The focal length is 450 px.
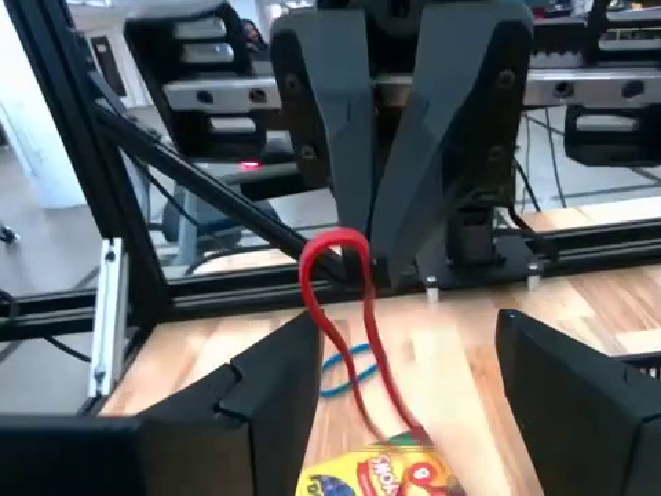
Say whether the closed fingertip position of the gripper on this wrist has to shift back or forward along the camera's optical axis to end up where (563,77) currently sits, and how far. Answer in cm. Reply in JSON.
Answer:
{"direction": "forward", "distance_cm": 2.3}

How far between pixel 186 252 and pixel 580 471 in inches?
63.65

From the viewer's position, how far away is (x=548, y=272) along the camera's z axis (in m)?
0.46

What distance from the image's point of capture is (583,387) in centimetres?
6.6

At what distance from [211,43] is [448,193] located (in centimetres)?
9.9

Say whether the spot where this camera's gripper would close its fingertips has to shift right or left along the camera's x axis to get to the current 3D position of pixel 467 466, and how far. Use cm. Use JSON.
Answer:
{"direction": "right", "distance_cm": 7.0}

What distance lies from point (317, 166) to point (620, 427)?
0.12 m

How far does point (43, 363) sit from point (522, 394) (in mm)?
2339

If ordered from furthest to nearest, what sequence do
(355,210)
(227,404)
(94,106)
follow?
(94,106) > (355,210) > (227,404)

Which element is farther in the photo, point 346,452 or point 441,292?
point 441,292

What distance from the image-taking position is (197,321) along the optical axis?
50.6 cm

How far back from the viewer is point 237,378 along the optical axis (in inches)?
2.81

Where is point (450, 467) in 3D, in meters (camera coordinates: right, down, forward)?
(0.079, 0.144, 0.286)

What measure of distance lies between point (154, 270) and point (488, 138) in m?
0.43

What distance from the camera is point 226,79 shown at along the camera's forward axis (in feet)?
0.53

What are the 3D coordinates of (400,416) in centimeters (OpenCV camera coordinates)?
(5.3, 12.7, 33.3)

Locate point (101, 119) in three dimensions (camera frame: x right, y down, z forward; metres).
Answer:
(-0.207, -0.117, 0.423)

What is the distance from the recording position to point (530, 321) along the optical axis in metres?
0.09

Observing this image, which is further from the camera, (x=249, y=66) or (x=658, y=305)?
(x=658, y=305)

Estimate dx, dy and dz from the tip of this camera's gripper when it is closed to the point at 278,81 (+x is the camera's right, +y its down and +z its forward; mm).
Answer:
(-35, -70, 32)

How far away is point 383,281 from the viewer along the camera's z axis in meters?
0.10

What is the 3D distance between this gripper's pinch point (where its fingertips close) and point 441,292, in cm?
38.1

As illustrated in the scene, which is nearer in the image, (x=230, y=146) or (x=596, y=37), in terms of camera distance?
(x=596, y=37)

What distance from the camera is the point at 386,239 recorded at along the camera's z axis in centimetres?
9.4

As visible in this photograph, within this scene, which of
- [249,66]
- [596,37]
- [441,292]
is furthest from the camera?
[441,292]

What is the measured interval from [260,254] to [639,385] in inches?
22.24

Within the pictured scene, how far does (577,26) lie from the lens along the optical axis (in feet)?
0.42
